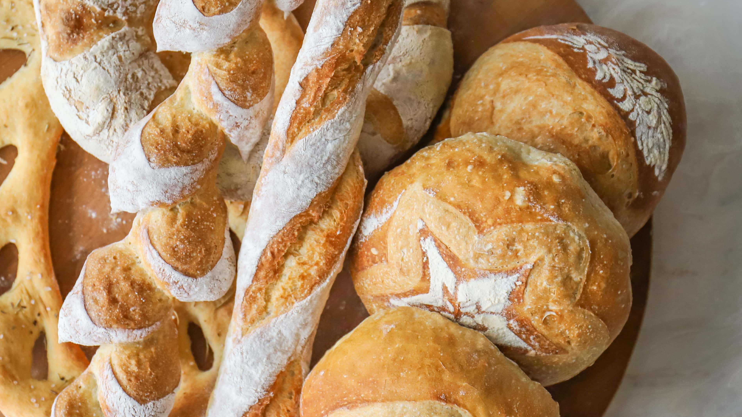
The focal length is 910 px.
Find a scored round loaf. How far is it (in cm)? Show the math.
Position in the image: (498, 250)
Edge pixels: (372, 191), (627, 311)
Apparent size = √((627 - 372)² + (311 - 191)²) = 282 px
Actual size ≈ 16.3 cm
Distance = focal length · actual size / apparent size = 910 · 16.3 / 282 = 52.6 cm
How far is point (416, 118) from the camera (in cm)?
60.5
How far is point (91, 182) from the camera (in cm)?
66.2
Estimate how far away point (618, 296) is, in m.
0.528
